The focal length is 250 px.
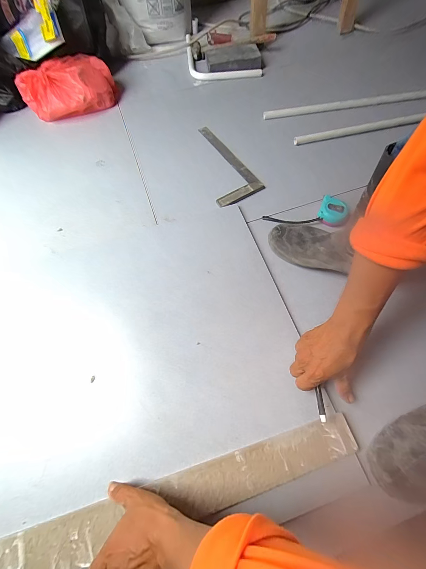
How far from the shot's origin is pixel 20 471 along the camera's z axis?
0.41 m

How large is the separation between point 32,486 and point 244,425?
0.35 metres

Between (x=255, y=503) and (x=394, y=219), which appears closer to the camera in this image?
(x=394, y=219)

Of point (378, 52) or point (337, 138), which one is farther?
point (378, 52)

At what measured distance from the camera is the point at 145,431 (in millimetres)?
429

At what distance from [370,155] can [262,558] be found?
0.87 metres

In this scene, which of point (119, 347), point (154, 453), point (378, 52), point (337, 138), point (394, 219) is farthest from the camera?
point (378, 52)

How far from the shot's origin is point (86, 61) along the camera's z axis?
0.80 m

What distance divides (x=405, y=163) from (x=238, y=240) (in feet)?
1.19

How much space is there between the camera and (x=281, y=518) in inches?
14.87

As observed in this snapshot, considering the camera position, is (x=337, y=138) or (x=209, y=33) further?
(x=209, y=33)

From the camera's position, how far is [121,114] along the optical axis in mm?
833

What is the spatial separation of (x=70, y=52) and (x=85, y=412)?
1084mm

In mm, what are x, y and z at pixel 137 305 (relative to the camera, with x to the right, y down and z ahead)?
(-156, 44, 521)

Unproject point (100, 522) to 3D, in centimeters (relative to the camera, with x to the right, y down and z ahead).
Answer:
(-16.8, 35.6, 37.5)

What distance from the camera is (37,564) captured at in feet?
1.17

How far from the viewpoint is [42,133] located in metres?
0.78

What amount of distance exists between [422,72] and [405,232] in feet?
4.56

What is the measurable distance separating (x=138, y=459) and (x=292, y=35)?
4.858 ft

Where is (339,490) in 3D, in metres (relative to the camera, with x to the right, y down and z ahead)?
(0.201, 0.326, 0.397)

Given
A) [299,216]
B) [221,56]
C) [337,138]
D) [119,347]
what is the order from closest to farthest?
[119,347] → [299,216] → [337,138] → [221,56]

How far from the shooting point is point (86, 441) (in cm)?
42.5

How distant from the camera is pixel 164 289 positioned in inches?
21.26
